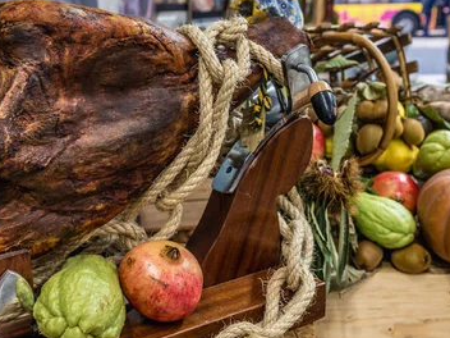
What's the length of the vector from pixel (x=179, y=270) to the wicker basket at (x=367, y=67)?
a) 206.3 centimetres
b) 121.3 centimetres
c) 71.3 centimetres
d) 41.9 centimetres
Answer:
c)
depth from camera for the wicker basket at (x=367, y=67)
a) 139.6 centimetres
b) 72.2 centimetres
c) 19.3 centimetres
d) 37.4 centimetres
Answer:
a)
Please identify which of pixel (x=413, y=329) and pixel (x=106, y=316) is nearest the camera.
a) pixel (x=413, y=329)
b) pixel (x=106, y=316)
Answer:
b)
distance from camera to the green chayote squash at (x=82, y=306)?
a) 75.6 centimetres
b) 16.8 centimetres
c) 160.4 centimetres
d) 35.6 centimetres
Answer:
a)
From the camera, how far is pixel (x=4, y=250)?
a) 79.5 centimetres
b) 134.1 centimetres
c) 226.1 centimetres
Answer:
a)
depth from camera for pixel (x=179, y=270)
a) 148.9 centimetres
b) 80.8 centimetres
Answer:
b)
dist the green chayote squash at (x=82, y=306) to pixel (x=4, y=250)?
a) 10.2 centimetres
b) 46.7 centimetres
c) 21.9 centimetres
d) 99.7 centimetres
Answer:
a)
